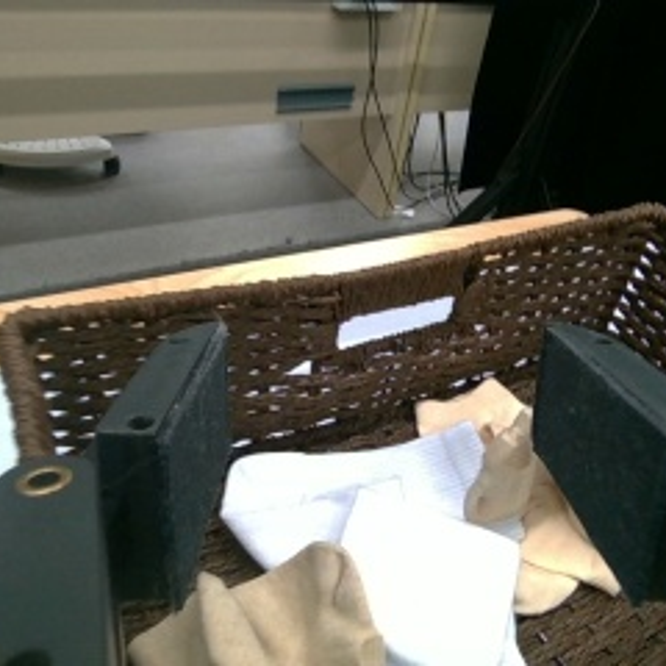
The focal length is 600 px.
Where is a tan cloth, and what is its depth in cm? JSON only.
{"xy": [561, 559], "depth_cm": 29.8}
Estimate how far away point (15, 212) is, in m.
1.669
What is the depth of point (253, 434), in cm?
32.7
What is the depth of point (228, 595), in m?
0.237
